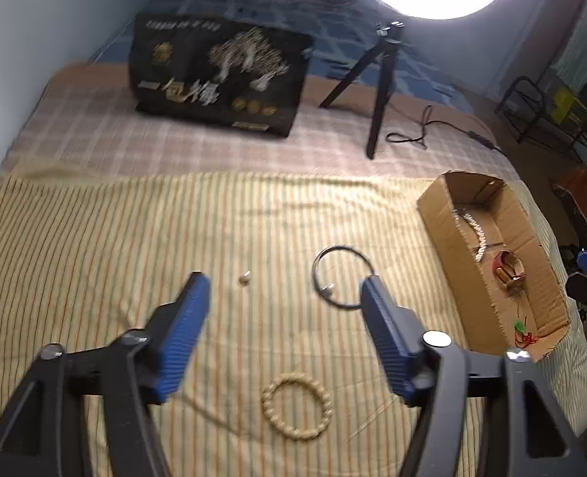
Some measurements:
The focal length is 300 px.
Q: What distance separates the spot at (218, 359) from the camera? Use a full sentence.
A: The distance from the camera to the spot at (218, 359) is 0.237 meters.
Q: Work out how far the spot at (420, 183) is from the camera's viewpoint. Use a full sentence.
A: Seen from the camera, the spot at (420, 183) lies at a depth of 0.422 meters.
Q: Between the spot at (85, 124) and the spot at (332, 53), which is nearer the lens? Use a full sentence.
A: Comparing the spot at (332, 53) and the spot at (85, 124), the smaller distance from the camera belongs to the spot at (85, 124).
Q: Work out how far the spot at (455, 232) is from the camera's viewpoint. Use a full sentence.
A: From where the picture was taken, the spot at (455, 232) is about 0.305 meters away.
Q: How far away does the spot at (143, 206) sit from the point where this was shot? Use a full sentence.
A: The z-distance from the camera to the spot at (143, 206) is 0.288 meters.
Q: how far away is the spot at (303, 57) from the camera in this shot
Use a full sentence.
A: Along the camera's viewing axis, the spot at (303, 57) is 0.318 meters out.
